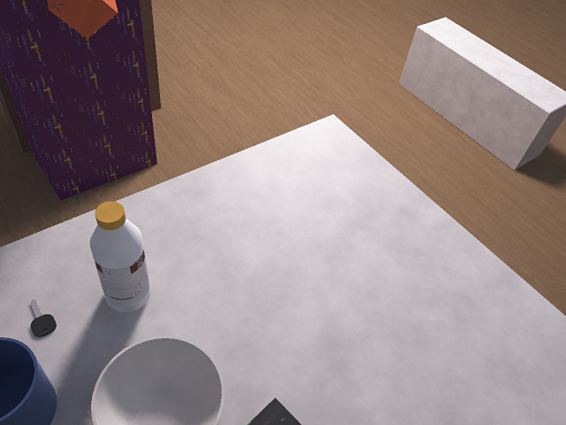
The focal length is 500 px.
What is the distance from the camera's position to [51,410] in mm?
538

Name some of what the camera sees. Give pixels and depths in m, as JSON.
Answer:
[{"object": "bottle", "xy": [119, 258], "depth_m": 0.556}, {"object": "key", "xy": [42, 321], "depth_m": 0.614}]

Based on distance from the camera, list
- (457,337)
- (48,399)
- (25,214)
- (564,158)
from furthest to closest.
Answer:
1. (564,158)
2. (25,214)
3. (457,337)
4. (48,399)

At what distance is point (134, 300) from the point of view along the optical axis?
62.5 centimetres

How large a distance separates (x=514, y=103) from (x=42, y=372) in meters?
2.082

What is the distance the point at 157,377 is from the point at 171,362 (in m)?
0.022

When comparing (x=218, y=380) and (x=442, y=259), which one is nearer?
(x=218, y=380)

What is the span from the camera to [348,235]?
0.759 meters

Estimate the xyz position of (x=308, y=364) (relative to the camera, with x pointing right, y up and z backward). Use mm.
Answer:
(31, -186, -618)

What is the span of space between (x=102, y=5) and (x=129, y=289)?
0.411 m

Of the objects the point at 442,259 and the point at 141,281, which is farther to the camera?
the point at 442,259

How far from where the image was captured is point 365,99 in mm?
2460

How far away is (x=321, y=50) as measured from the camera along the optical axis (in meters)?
2.715

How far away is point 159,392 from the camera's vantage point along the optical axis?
1.878 feet

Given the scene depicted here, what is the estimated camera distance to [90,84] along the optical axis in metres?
1.599

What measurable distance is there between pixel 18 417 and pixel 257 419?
0.232m

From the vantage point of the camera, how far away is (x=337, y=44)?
9.084 feet

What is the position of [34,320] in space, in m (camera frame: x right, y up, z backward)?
(-0.302, -0.132, -0.614)
